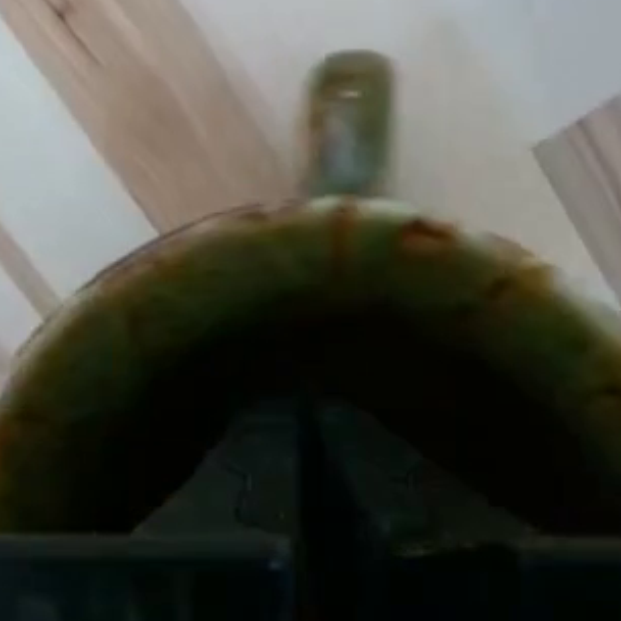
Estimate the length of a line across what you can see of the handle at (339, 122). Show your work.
True span ≈ 2.0 cm
Endpoints: (307, 122), (388, 124)
Span in the image = √((388 − 307)² + (124 − 122)²) = 81 px
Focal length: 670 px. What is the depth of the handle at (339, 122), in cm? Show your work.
Distance = focal length × true span / span in the image = 670 × 2.0 / 81 = 16.5 cm
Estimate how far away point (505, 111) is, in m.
0.161
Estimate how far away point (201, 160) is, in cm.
17.4
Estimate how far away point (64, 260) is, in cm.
18.8
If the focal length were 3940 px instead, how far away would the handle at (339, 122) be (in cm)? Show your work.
Distance = focal length × true span / span in the image = 3940 × 2.0 / 81 = 97.3 cm
